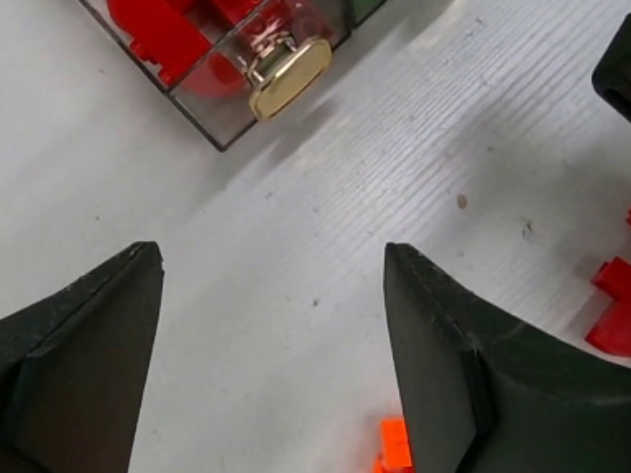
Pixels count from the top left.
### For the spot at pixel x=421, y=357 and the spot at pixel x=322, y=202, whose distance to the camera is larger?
the spot at pixel x=322, y=202

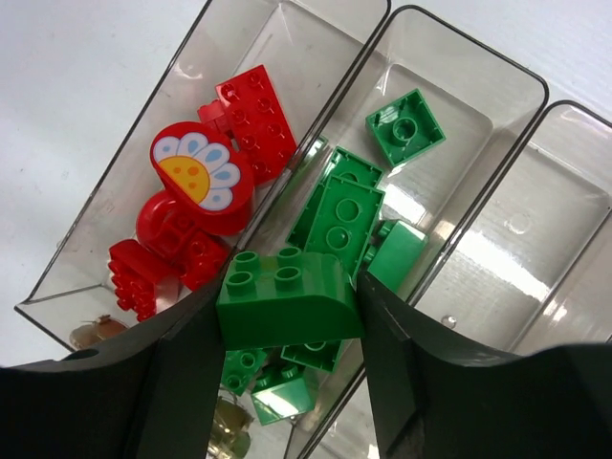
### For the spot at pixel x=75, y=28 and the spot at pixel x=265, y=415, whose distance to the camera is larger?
the spot at pixel x=75, y=28

